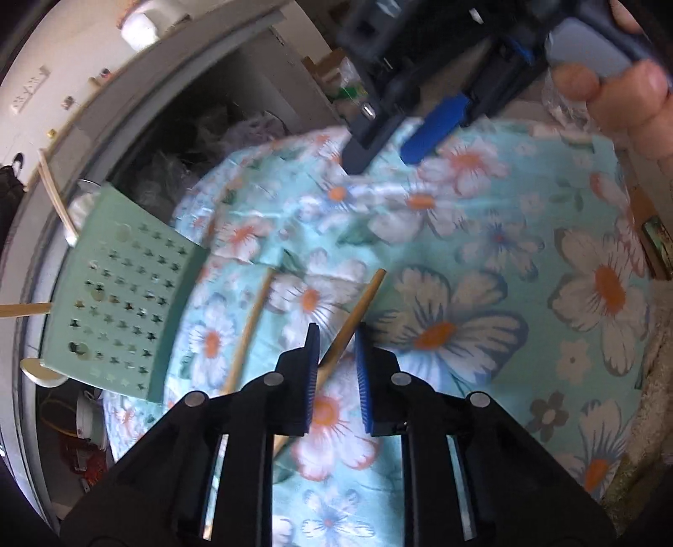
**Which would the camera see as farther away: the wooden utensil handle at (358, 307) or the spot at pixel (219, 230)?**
spot at pixel (219, 230)

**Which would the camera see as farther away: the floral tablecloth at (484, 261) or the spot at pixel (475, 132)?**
spot at pixel (475, 132)

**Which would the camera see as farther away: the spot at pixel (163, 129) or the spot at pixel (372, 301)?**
spot at pixel (163, 129)

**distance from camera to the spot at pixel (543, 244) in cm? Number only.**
9.6

